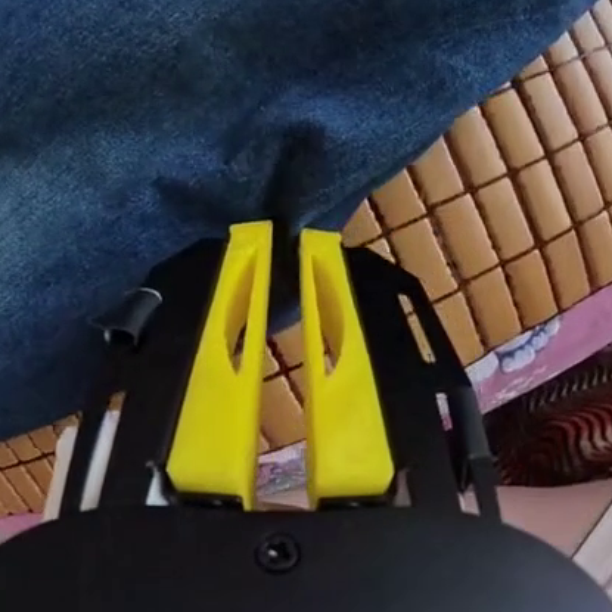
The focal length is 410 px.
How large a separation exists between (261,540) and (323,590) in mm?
11

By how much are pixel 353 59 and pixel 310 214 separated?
0.182 ft

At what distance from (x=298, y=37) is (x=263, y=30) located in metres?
0.01

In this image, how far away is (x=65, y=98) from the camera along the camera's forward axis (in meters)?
0.12

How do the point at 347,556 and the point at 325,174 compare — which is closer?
the point at 347,556

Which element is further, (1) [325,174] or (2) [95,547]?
(1) [325,174]

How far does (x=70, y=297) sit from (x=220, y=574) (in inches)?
4.74

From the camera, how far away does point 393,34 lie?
0.12m

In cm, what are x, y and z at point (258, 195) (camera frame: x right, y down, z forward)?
(-1.6, -3.6, 13.2)

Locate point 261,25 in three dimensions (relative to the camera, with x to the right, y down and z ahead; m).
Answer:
(-0.015, -0.094, 0.119)

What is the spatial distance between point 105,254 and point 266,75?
82mm

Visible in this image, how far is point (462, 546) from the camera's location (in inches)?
2.09

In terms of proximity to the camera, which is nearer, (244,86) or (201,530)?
(201,530)

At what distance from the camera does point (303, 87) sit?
0.407ft

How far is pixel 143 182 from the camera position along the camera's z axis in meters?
0.13

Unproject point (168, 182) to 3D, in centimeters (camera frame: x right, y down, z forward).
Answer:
(-4.5, -4.0, 12.8)

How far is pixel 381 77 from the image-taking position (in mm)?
124

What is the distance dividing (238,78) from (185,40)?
0.02 metres

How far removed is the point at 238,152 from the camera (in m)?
0.13

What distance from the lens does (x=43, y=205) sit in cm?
12.5

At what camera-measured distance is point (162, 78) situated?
12.1cm
